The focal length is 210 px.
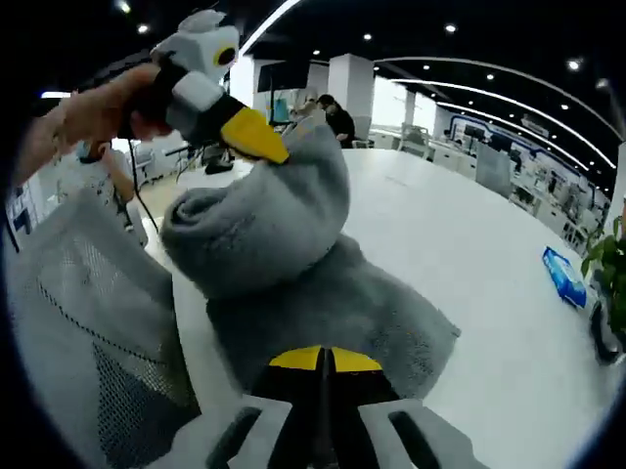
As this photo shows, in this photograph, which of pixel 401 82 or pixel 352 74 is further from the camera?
pixel 401 82

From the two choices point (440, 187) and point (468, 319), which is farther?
point (440, 187)

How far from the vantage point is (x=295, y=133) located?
0.135 metres

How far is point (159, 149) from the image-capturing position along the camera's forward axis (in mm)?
2574

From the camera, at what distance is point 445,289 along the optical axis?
0.673ft

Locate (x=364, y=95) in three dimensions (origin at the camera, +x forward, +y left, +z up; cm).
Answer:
(339.0, -91.8, 326.7)

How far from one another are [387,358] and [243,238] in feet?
0.360

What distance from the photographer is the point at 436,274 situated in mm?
227

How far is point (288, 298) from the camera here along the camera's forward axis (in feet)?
0.524

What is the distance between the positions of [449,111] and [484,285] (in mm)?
7362

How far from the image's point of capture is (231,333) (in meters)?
0.149

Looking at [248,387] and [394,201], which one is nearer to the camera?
[248,387]

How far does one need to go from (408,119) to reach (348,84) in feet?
8.562

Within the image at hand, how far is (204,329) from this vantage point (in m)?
0.155

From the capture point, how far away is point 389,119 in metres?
4.541

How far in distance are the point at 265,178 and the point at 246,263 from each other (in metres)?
0.053

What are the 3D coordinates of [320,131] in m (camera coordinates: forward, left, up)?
(0.133, 0.000, 0.087)

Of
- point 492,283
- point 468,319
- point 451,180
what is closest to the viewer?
point 468,319

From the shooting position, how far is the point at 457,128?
4.598m

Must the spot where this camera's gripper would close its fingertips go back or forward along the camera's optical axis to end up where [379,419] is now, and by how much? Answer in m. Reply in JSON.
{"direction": "back", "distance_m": 0.083}

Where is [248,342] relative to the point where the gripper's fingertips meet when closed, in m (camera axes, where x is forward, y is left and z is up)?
(0.013, 0.066, -0.016)

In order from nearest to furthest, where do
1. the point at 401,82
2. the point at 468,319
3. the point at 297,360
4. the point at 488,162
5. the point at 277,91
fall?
the point at 297,360 < the point at 468,319 < the point at 488,162 < the point at 277,91 < the point at 401,82

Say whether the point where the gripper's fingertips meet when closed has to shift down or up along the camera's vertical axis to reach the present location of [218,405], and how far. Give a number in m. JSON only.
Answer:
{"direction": "down", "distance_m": 0.055}

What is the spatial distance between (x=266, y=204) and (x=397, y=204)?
1.150 feet

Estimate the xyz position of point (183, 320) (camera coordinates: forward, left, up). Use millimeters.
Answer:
(159, 133, -69)

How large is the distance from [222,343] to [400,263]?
0.701 ft

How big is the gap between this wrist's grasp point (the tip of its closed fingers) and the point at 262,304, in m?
0.066
